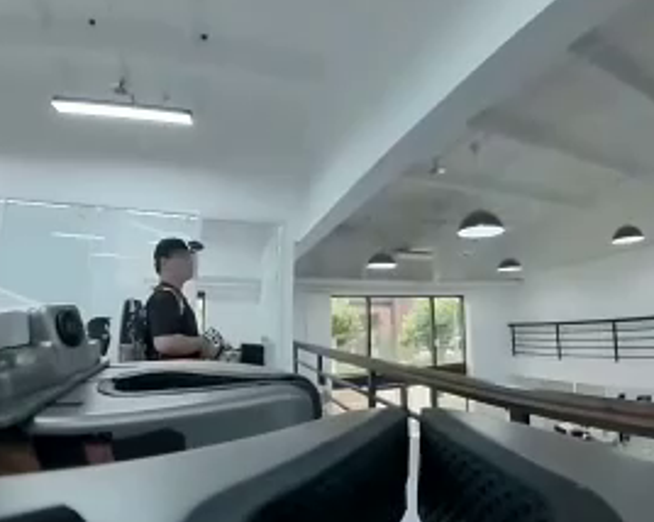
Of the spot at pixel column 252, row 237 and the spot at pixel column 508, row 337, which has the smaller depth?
The spot at pixel column 252, row 237 is the nearer one.
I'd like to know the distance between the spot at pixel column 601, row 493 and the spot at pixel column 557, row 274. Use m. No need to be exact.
About 7.9 meters apart.
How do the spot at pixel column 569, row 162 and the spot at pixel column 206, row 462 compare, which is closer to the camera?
Pretty sure it's the spot at pixel column 206, row 462.
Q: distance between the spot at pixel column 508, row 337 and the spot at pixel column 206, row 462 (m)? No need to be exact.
The distance is about 8.5 meters.
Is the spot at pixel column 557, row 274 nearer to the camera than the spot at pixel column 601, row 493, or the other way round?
The spot at pixel column 601, row 493 is the nearer one.
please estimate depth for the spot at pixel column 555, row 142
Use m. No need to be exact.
That's 4.2 meters.
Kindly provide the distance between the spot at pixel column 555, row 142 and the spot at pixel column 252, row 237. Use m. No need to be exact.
roughly 4.2 meters
